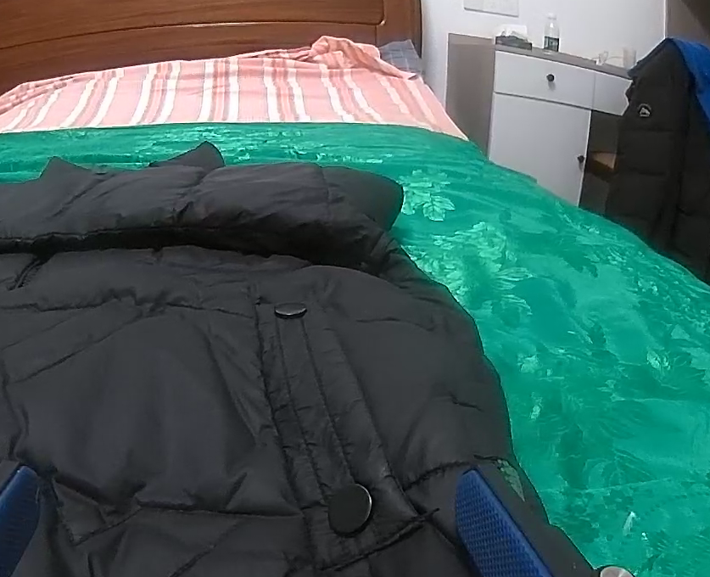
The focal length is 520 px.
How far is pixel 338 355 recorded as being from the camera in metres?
0.218

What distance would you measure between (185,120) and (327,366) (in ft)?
4.092

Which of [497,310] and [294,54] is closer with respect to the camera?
[497,310]

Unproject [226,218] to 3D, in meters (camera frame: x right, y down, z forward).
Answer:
(-0.088, -0.049, 0.349)

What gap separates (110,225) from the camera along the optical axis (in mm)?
341

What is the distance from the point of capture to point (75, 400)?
17.6 centimetres

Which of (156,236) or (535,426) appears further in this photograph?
(156,236)

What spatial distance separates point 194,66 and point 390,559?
1741 millimetres

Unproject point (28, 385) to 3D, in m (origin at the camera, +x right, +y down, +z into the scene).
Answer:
(-0.129, 0.039, 0.175)

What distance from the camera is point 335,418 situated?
18.9 cm

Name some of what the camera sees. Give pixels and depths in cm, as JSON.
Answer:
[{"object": "wooden headboard", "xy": [186, 16], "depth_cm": 169.9}, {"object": "green bedspread", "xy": [617, 332], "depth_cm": 35.9}, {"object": "large black quilted jacket", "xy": [102, 416], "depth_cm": 17.3}]

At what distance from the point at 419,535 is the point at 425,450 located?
0.030 metres

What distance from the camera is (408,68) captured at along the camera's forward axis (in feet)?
5.766

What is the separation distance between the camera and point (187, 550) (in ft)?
0.463

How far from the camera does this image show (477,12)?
198.4 centimetres

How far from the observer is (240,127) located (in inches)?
42.72

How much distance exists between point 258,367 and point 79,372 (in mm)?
76

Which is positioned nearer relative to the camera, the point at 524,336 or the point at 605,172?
the point at 524,336
